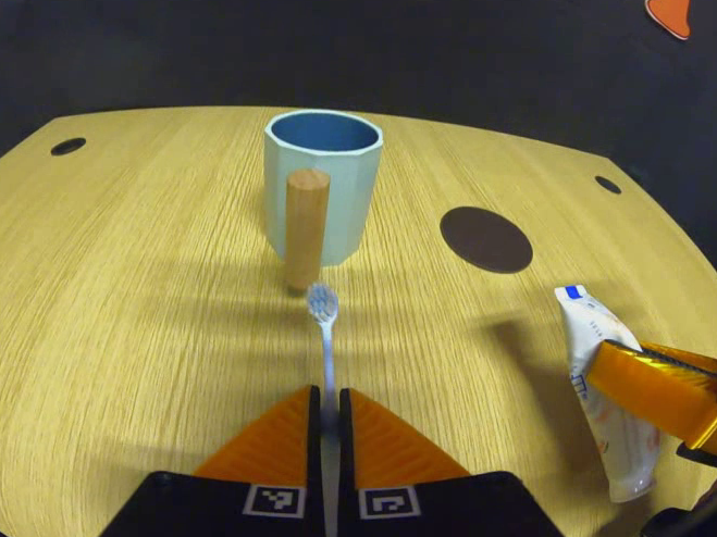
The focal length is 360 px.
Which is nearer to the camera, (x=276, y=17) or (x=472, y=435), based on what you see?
(x=472, y=435)

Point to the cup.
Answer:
(324, 185)

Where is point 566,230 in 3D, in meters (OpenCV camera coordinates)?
(0.214, -0.039, 0.310)

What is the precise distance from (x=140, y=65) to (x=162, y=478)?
0.498m

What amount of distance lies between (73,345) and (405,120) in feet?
1.498

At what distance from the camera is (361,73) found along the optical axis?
369 mm

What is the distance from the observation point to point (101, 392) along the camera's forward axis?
140 millimetres

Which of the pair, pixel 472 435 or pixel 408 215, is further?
pixel 408 215

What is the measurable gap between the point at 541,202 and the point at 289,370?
319 millimetres

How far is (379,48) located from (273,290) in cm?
34.9

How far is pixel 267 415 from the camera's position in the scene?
116mm

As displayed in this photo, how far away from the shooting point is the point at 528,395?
0.605ft

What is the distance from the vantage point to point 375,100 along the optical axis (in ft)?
1.330

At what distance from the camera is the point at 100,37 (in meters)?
0.257

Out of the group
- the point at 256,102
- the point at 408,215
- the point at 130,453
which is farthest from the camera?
the point at 256,102

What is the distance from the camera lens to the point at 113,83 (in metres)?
0.325

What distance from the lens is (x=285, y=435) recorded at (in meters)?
0.103

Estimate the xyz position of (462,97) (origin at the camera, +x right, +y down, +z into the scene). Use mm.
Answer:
(148, -259, 404)
